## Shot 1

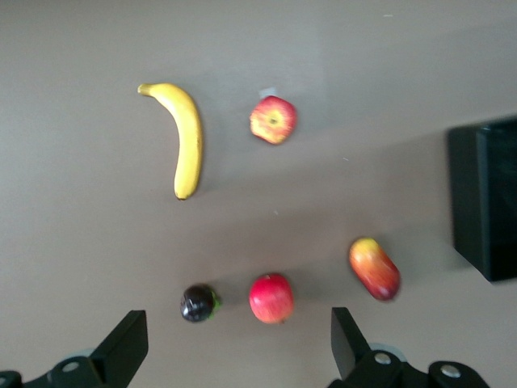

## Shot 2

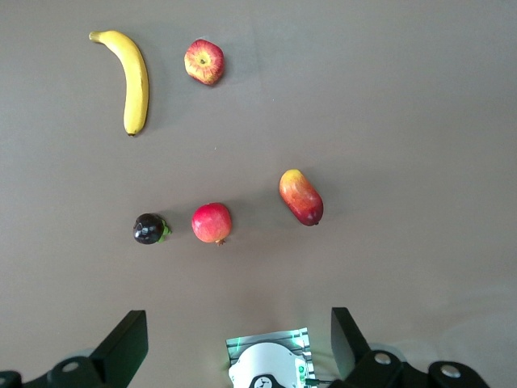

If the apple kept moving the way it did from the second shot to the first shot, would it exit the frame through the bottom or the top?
The bottom

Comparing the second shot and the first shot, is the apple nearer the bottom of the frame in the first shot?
Yes

